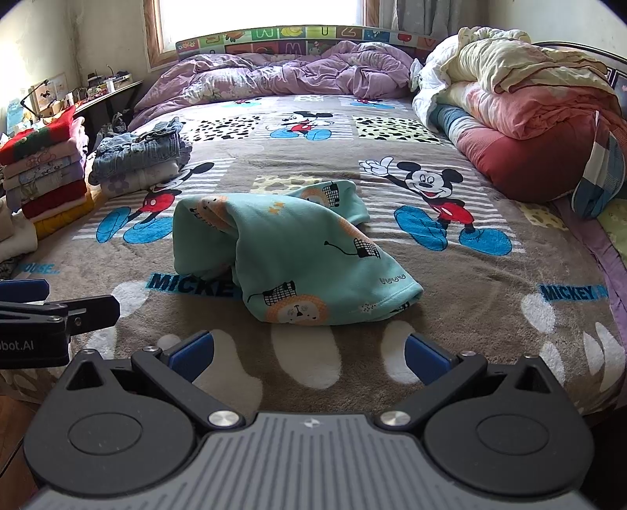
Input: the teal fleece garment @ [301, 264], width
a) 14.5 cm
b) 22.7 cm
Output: a) 14.5 cm
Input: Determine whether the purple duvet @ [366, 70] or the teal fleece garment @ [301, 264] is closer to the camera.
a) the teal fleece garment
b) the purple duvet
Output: a) the teal fleece garment
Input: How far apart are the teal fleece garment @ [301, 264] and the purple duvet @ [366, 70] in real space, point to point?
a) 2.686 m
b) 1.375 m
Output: b) 1.375 m
